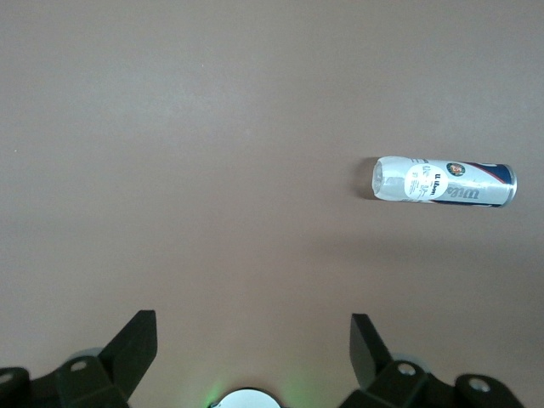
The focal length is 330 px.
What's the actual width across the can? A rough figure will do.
Something like 69 millimeters.
